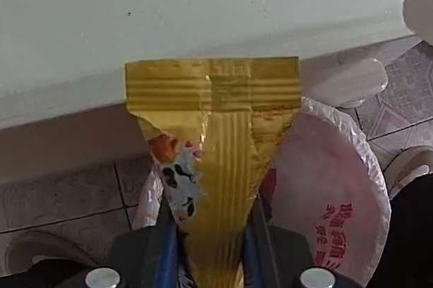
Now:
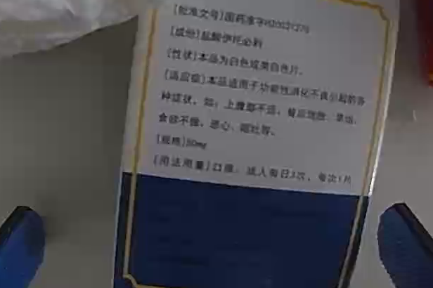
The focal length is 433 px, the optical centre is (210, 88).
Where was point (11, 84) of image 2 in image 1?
out of view
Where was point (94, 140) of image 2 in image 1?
out of view
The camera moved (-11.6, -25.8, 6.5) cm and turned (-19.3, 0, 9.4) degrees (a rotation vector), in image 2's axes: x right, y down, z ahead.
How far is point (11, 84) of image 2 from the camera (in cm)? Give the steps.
Same point in image 1: out of view, so can't triangulate
Depth by eye: about 10.1 cm
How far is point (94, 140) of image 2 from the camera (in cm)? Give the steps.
Same point in image 1: out of view, so can't triangulate
Depth by eye: about 10.3 cm
